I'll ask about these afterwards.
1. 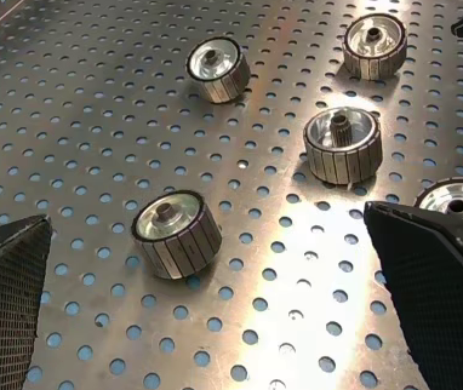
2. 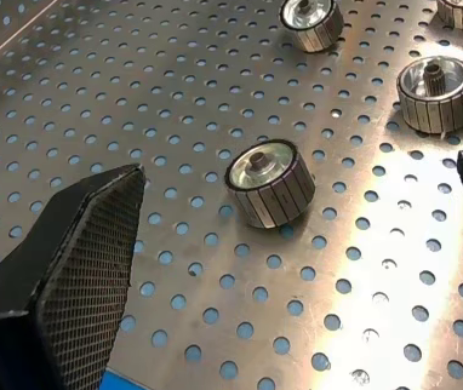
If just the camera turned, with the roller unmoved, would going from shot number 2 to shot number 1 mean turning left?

No

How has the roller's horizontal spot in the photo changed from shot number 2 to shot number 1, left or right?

Left

